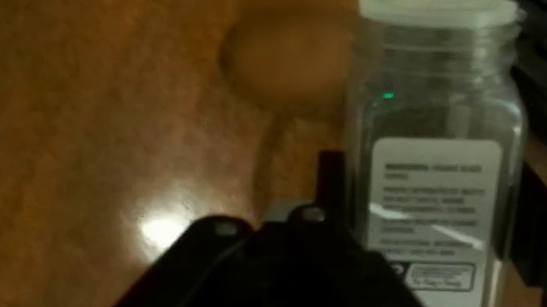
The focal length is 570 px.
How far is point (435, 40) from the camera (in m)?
0.131
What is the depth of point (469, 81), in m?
0.132
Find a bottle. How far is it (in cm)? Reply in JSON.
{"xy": [435, 129], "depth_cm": 13.4}
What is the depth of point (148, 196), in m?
0.228
